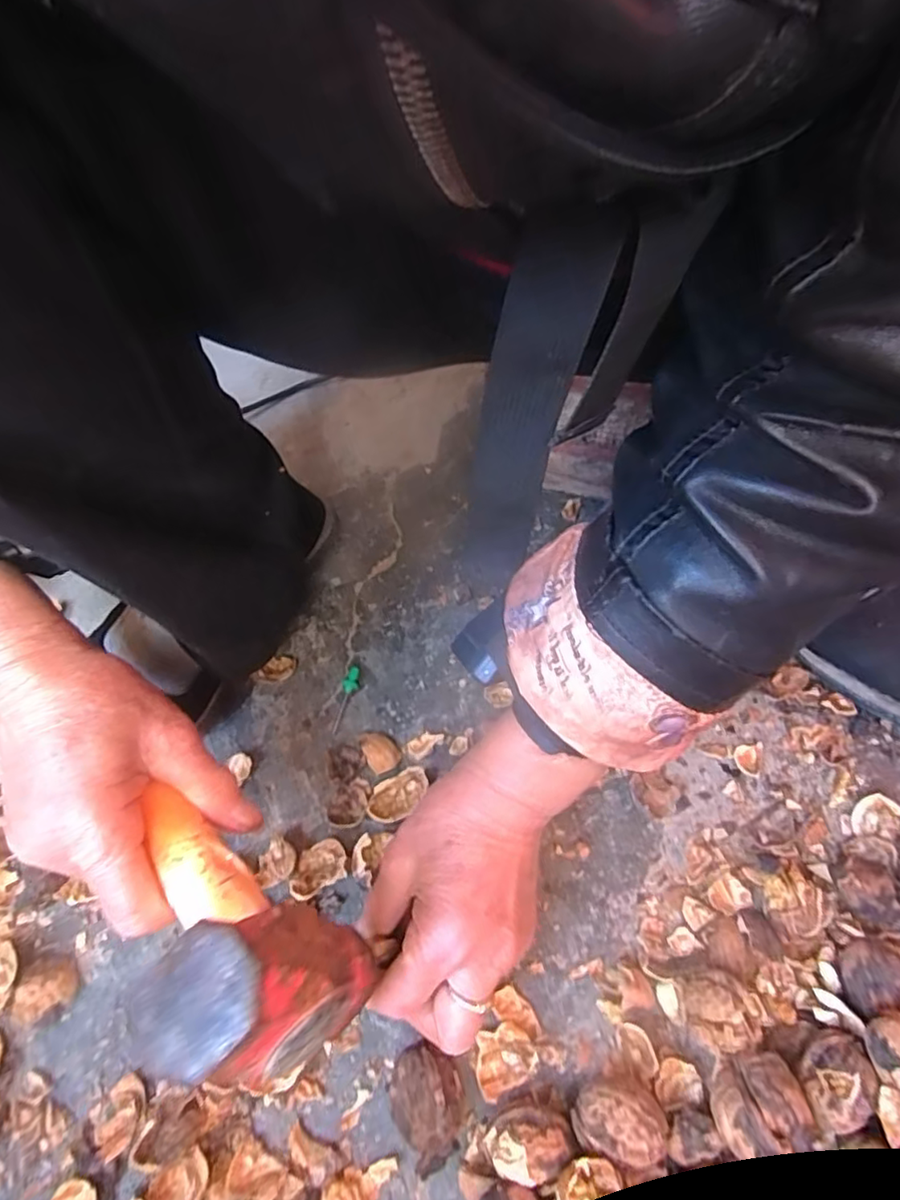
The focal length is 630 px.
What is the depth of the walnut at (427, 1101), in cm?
25.8
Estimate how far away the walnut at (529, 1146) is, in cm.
24.9
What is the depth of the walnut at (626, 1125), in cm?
25.0
